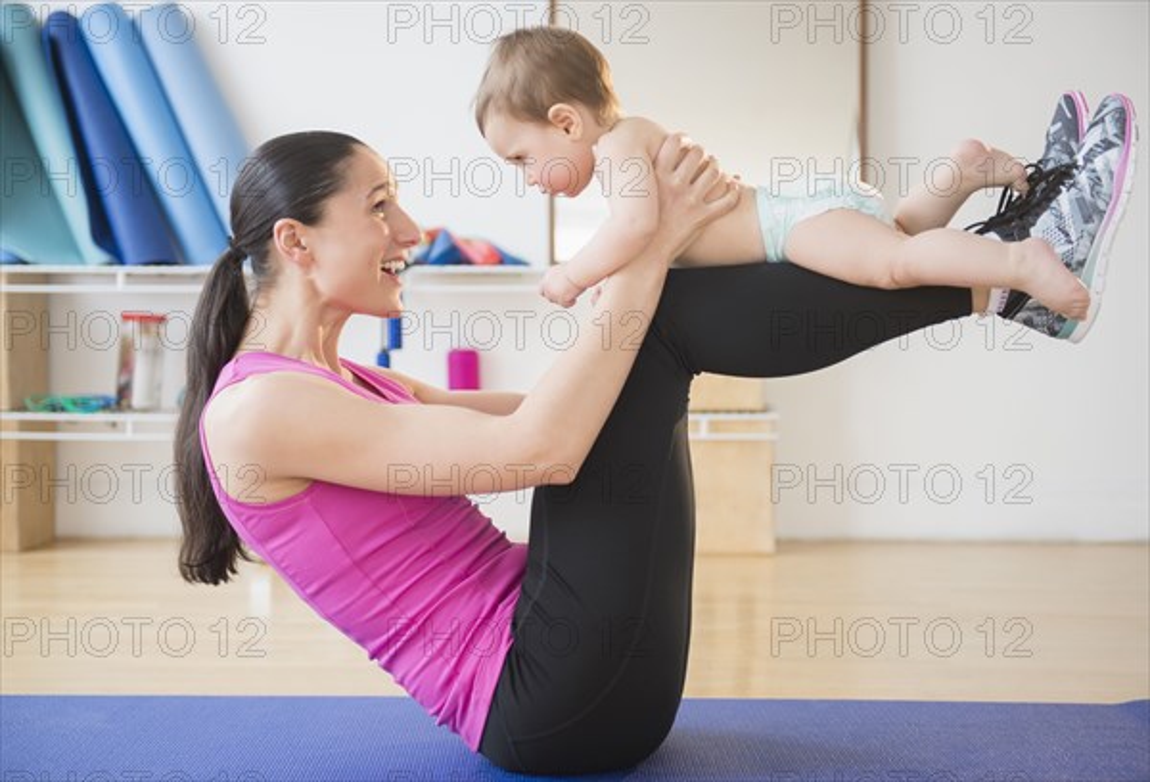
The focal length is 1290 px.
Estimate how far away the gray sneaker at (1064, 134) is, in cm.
171.1
